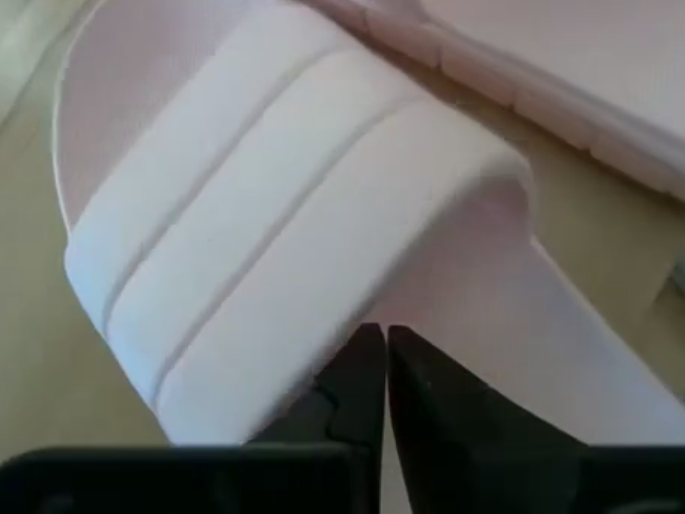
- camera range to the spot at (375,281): 95 mm
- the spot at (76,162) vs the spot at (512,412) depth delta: 72 mm
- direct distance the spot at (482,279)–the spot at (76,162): 120 mm
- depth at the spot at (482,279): 136 mm
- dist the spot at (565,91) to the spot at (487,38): 25 mm
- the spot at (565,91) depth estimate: 128 mm
